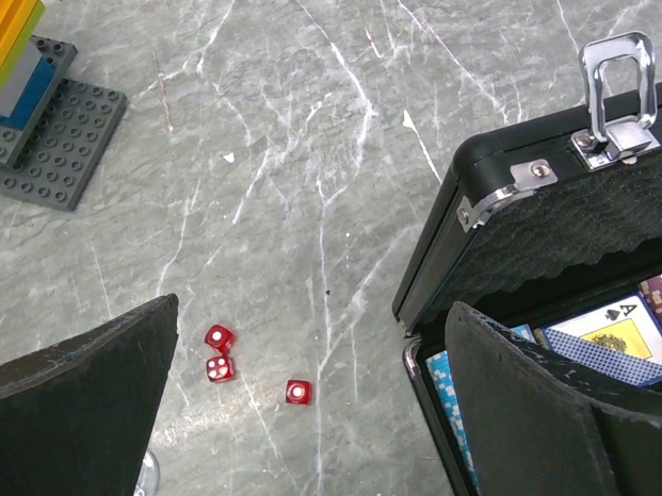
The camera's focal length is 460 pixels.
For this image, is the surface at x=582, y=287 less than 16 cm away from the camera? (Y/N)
N
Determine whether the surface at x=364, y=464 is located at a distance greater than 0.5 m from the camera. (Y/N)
N
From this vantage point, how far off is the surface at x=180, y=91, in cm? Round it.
It's about 46 cm away.
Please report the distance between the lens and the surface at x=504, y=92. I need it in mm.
471 mm, roughly.
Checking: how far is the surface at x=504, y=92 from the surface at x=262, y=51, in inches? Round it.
The distance is about 10 in.
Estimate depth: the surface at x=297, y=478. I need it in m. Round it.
The surface at x=297, y=478 sits about 0.34 m away.
